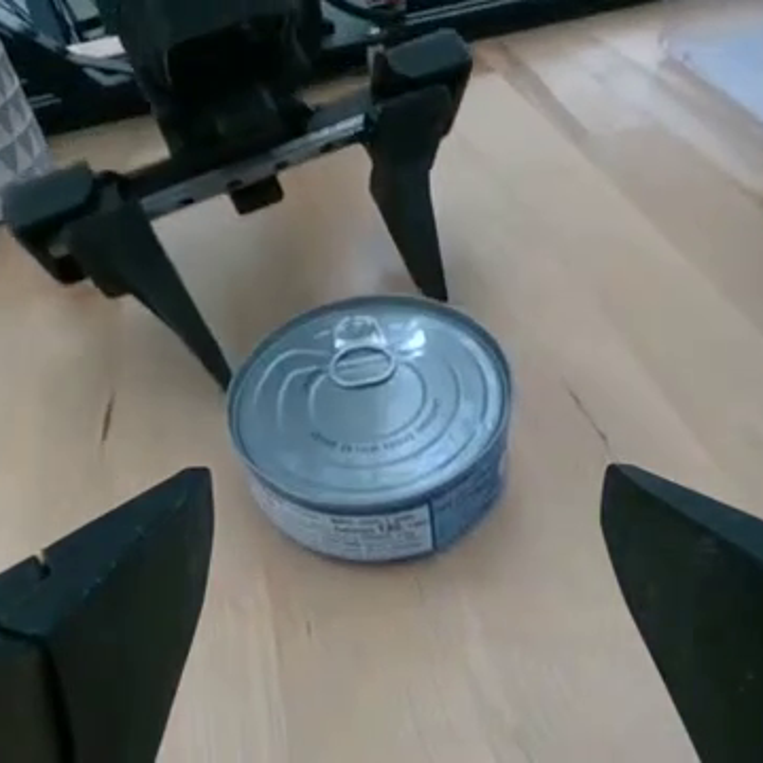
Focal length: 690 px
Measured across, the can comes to 8 centimetres.
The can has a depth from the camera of 19 centimetres.
